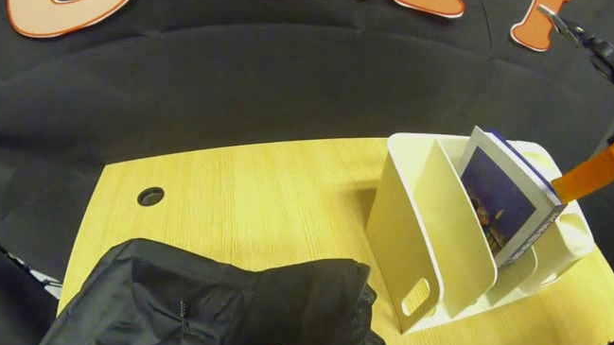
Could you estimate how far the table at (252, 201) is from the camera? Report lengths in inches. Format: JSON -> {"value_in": 22.0}
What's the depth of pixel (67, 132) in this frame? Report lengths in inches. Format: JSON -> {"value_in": 19.5}
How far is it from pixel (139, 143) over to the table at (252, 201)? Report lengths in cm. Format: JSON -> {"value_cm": 30.3}
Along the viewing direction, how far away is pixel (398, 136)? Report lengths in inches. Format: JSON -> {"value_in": 16.7}
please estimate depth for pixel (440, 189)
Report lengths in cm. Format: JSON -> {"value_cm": 43.9}
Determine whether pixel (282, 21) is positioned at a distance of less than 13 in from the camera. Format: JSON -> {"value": false}
